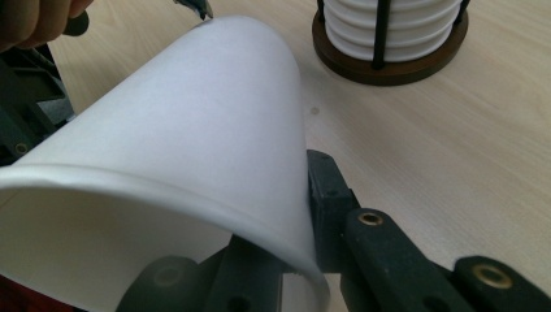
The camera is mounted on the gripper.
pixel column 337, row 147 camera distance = 18.0 cm
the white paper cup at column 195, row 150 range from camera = 6.0 cm
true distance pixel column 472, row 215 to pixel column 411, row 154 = 4.4 cm
